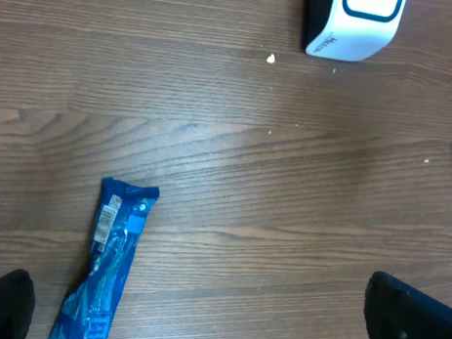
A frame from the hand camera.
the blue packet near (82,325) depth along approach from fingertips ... 14.3 centimetres
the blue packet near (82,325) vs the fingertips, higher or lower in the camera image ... Lower
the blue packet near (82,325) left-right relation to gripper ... Left
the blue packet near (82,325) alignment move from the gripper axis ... 11.1 centimetres to the left, 19.6 centimetres down
